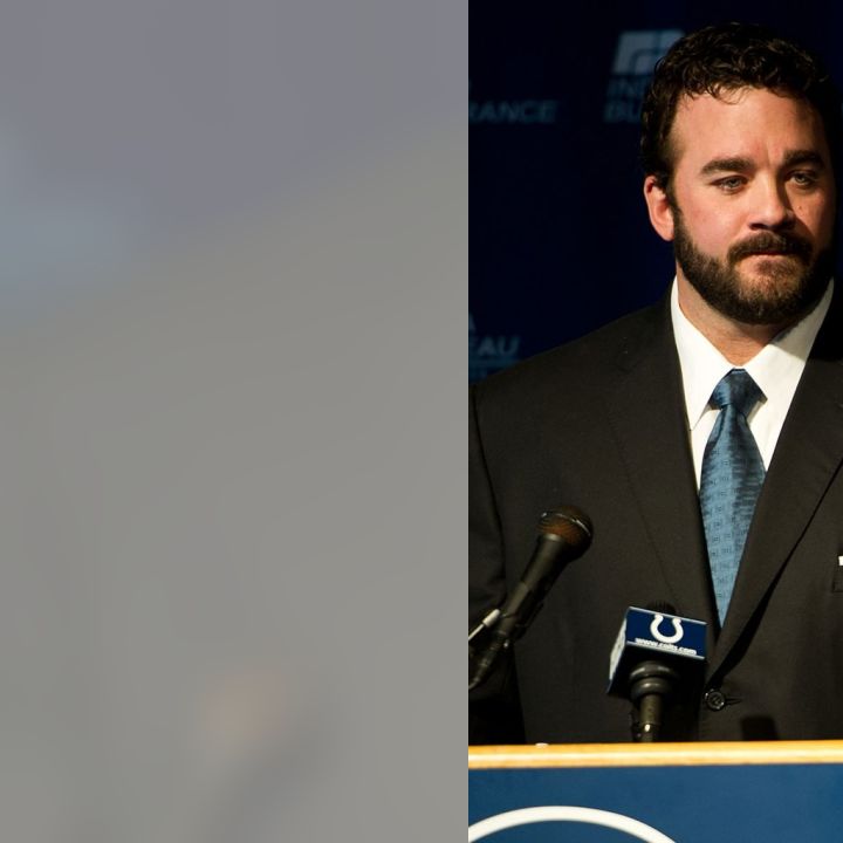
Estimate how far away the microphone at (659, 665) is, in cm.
476.5
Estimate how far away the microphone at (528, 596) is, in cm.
471.5
